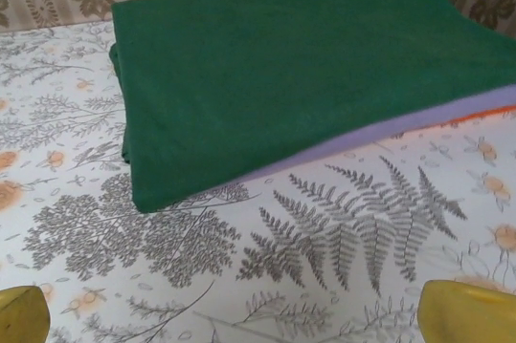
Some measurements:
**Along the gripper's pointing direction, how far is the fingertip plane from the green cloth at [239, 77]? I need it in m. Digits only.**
0.215

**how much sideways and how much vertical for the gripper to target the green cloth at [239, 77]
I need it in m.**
right: 0.009, then up: 0.007

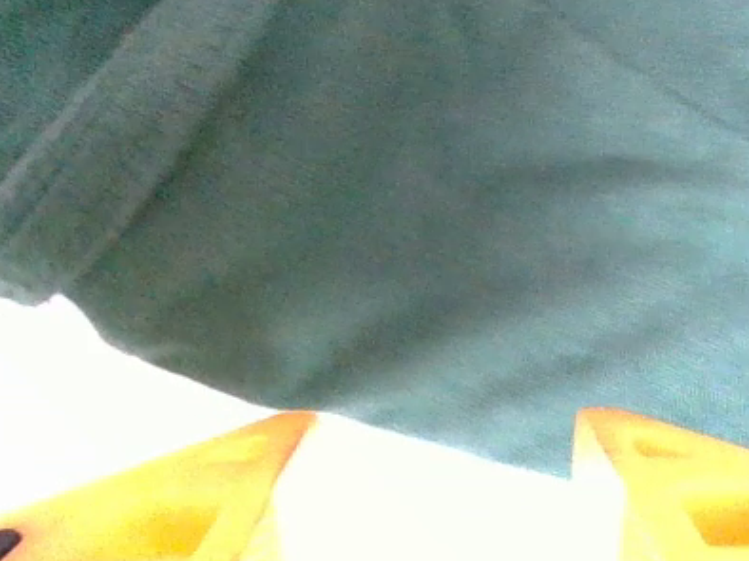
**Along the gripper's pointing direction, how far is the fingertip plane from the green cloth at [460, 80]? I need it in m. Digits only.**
0.042

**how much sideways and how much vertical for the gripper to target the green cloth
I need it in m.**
right: 0.002, then up: 0.034

